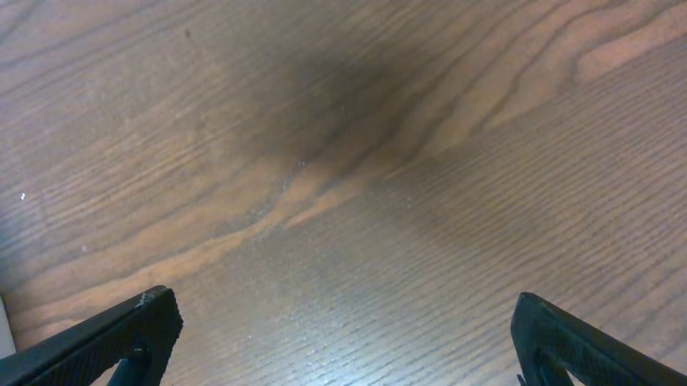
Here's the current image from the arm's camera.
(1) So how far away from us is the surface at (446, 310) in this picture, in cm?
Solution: 22.0 centimetres.
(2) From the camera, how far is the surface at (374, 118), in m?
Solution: 0.246 metres from the camera.
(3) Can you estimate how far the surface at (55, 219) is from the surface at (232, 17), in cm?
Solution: 20.8 centimetres or so.
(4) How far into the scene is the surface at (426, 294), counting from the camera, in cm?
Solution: Estimated at 22.3 centimetres.
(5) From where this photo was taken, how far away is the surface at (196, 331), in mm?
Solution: I'd estimate 238 millimetres.
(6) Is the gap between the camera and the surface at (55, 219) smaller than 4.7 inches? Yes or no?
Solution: no
